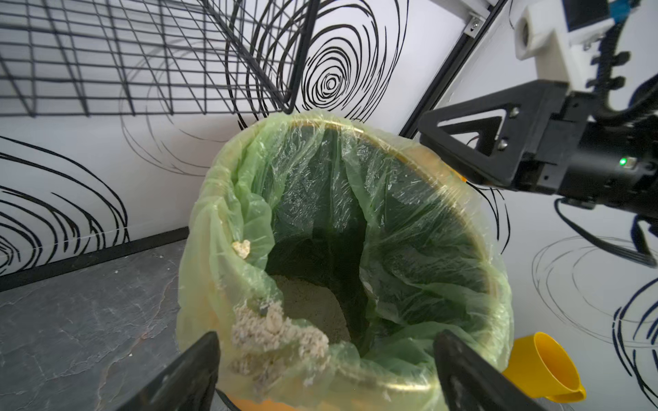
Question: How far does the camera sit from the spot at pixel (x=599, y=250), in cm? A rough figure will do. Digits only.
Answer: 42

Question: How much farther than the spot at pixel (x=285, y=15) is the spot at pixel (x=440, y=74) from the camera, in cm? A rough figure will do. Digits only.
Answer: 25

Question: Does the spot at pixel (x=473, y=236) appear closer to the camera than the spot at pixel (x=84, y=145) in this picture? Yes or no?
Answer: Yes.

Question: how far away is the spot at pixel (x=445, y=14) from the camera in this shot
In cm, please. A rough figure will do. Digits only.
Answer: 42

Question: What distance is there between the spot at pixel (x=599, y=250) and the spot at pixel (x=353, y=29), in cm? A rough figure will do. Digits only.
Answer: 57

